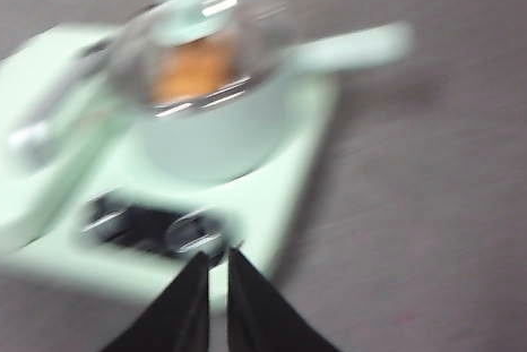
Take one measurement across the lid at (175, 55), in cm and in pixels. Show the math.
Real span ≈ 15.3 cm
Endpoints: (115, 84), (285, 4)
Apparent span = sqrt((285 - 115)^2 + (84 - 4)^2) = 188 px
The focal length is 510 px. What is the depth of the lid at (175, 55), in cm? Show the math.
Distance from the camera = focal length * real span / apparent span = 510 * 15.3 / 188 = 41.5 cm
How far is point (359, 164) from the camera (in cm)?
47.7
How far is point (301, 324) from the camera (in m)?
0.087
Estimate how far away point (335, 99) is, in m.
0.545
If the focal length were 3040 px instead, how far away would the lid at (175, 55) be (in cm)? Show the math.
Distance from the camera = focal length * real span / apparent span = 3040 * 15.3 / 188 = 247.4 cm
